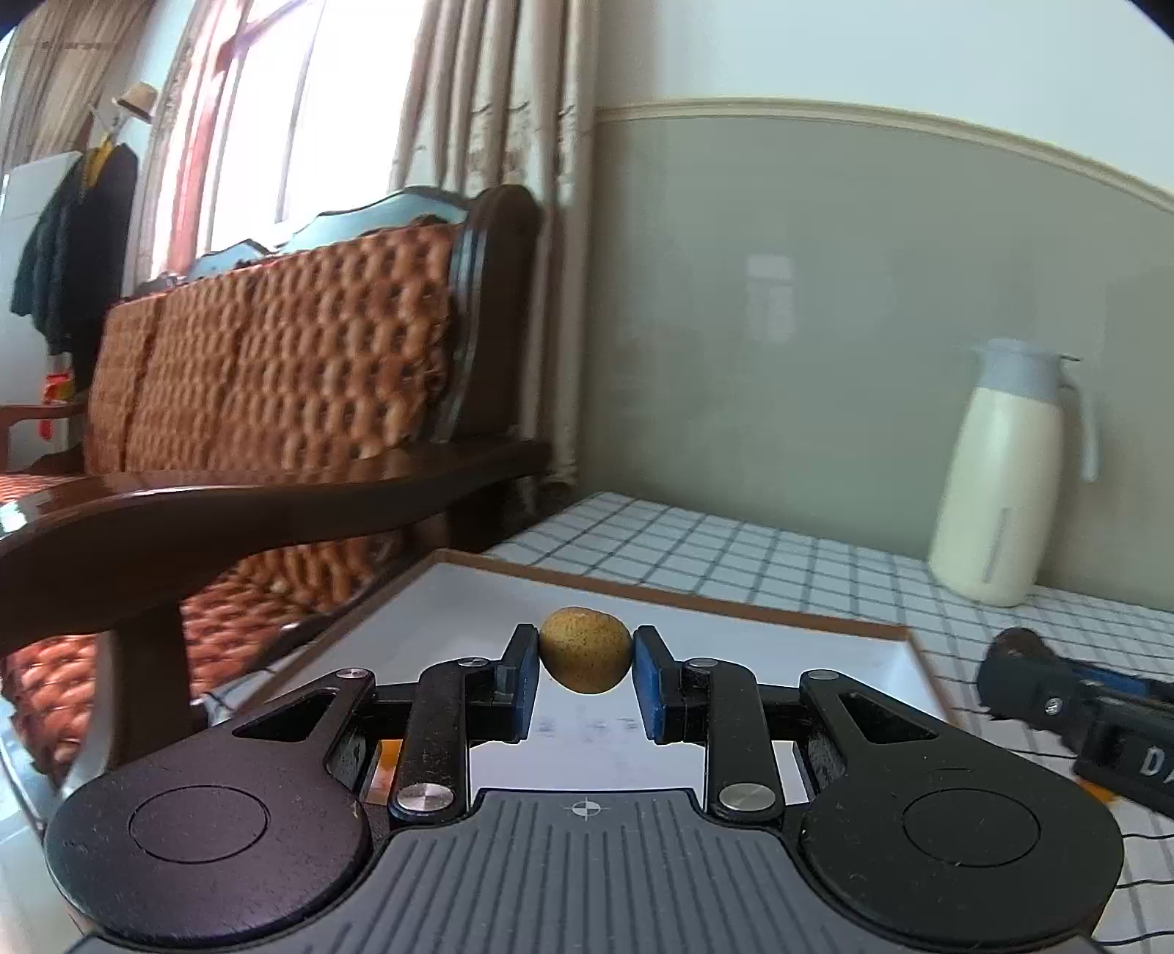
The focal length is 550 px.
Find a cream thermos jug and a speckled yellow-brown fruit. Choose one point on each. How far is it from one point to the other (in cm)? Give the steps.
Cream thermos jug: at (996, 511), depth ≈ 43.6 cm
Speckled yellow-brown fruit: at (585, 647), depth ≈ 13.6 cm
Difference across the image ≈ 40.9 cm
Depth difference = 43.6 - 13.6 = 30.0 cm
Distance = √(difference across the image² + depth difference²) = √(40.9² + 30.0²) = 50.7 cm
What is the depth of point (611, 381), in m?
0.742
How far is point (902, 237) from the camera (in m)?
0.533
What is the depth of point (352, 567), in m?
0.633
